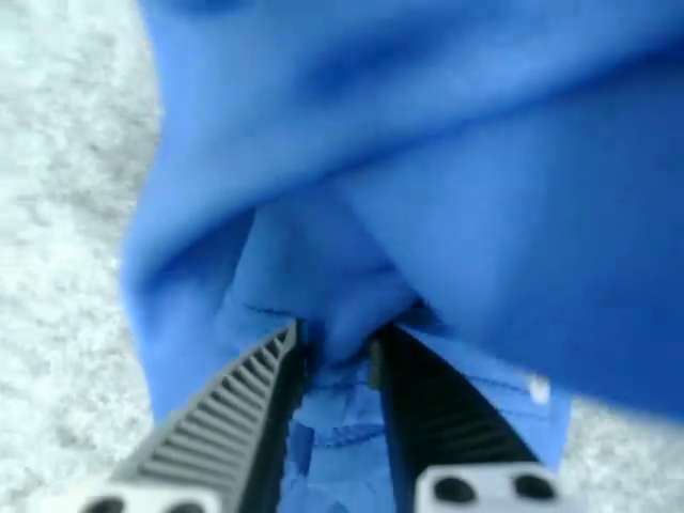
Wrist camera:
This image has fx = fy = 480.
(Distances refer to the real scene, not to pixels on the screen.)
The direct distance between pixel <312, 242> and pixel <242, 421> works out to 55 mm.
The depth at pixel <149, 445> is 85 mm.
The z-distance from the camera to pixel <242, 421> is 92 mm.
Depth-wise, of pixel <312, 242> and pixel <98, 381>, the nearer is pixel <312, 242>.
